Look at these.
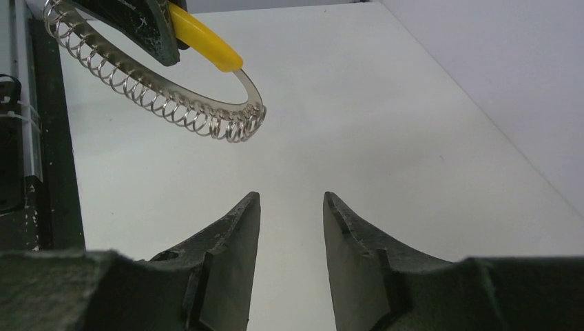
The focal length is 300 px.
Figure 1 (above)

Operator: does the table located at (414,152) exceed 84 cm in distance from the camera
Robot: nope
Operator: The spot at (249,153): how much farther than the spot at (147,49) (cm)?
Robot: about 27.0 cm
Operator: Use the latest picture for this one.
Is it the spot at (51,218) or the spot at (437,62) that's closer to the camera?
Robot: the spot at (51,218)
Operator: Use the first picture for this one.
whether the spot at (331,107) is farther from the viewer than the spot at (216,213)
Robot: yep
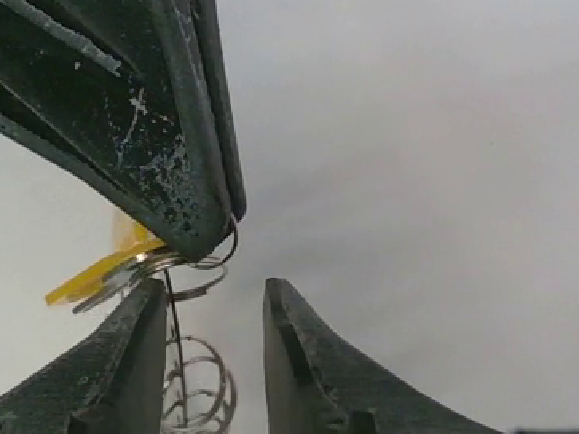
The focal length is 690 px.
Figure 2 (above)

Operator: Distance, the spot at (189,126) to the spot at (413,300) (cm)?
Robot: about 28.2 cm
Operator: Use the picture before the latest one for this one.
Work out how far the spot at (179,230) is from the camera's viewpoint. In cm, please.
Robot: about 35.1 cm
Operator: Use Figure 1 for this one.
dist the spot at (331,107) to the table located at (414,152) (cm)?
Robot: about 16.0 cm
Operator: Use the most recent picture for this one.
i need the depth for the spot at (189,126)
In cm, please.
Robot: about 12.2 cm
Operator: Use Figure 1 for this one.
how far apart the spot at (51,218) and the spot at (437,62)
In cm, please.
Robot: about 73.7 cm
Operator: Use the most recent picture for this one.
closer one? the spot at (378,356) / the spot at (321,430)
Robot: the spot at (321,430)
